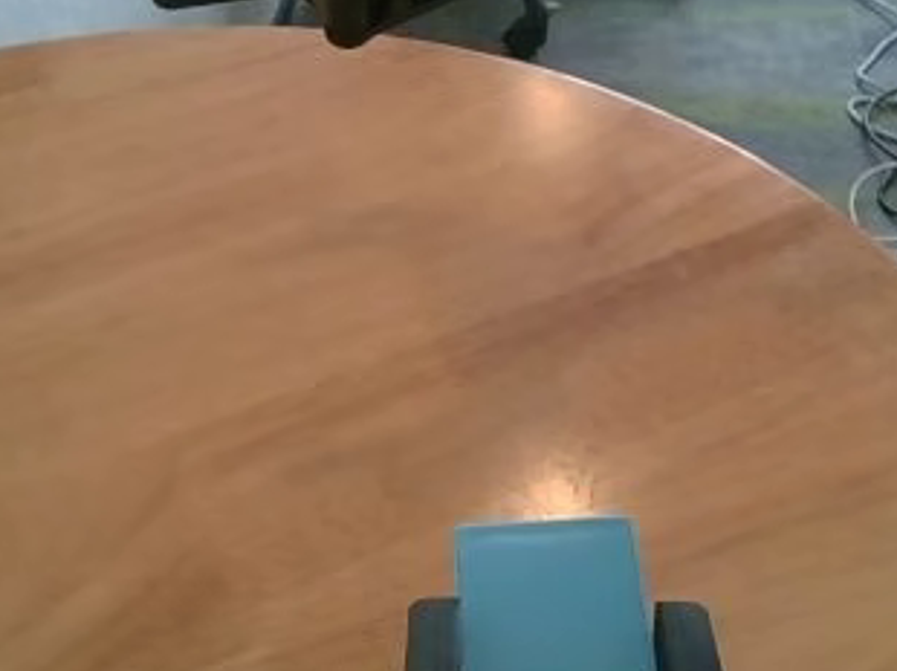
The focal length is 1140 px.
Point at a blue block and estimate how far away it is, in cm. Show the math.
Position in the image: (554, 603)
Opposite edges: (463, 645), (648, 635)
Size in the image = √((648 − 463)² + (645 − 635)²) = 185 px
True size ≈ 2.8 cm
Depth = focal length × true size ÷ size in the image = 1140 × 2.8 ÷ 185 = 17.3 cm
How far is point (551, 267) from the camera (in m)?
0.381
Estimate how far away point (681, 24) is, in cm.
176.6
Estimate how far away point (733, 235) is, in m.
0.388
